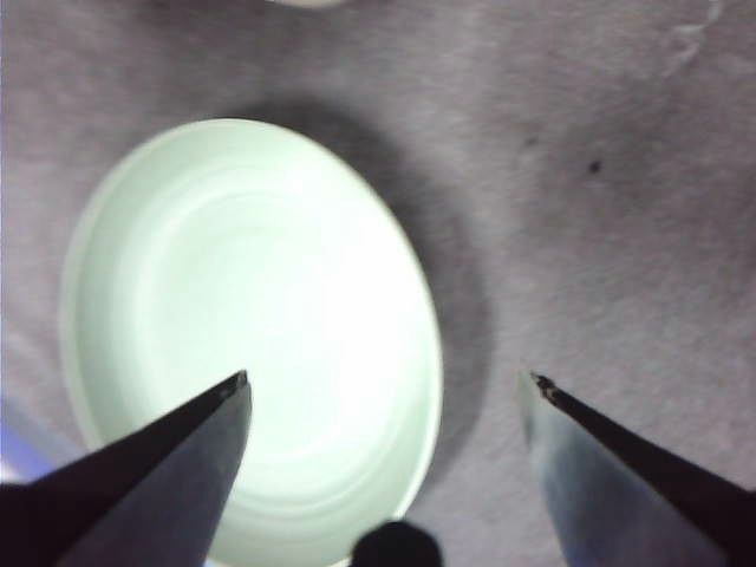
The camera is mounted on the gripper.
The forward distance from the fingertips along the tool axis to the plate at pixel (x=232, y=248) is 0.13 m.
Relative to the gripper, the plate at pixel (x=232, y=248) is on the left.
